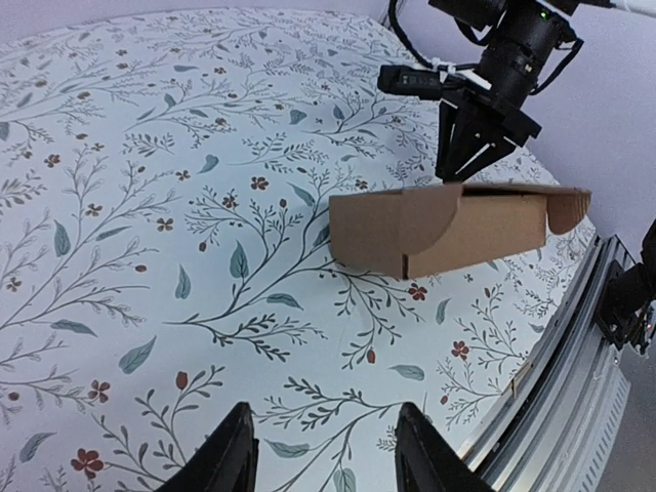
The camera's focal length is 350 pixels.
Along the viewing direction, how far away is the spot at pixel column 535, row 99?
Approx. 0.586 metres.
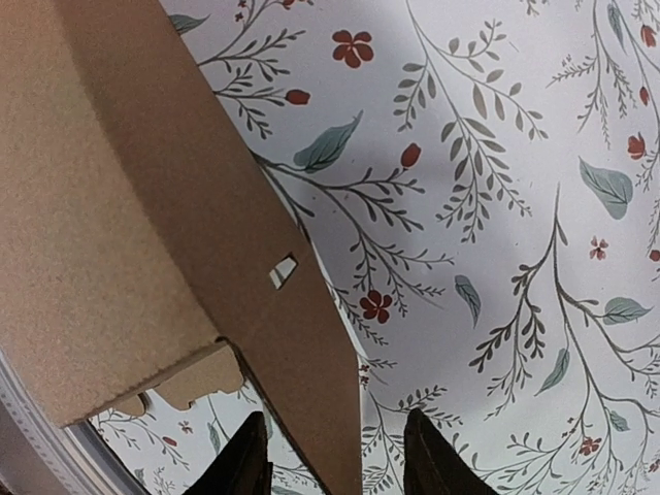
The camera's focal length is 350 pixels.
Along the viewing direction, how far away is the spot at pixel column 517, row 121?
Approx. 0.118 metres.
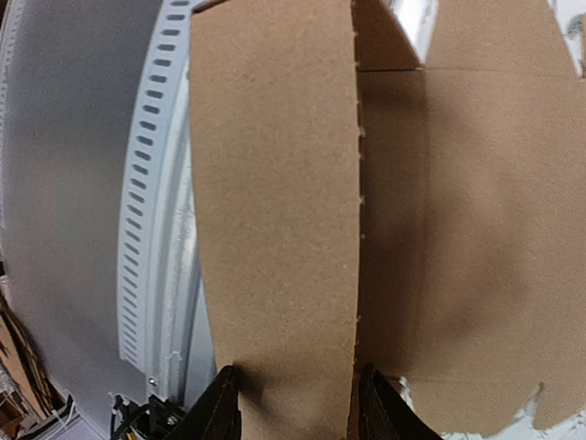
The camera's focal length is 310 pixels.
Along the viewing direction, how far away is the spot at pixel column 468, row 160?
Approx. 0.134 metres.
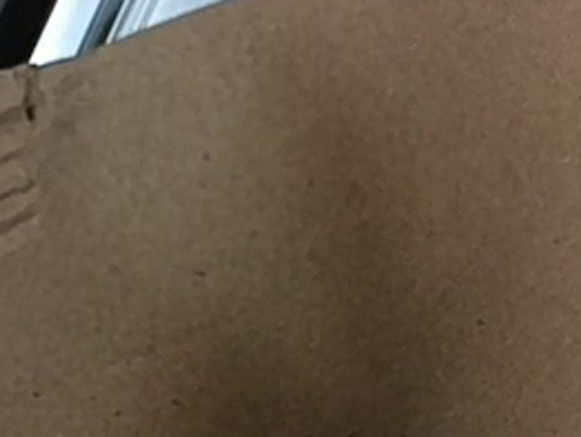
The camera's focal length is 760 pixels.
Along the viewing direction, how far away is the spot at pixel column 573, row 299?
Approx. 0.093 metres.
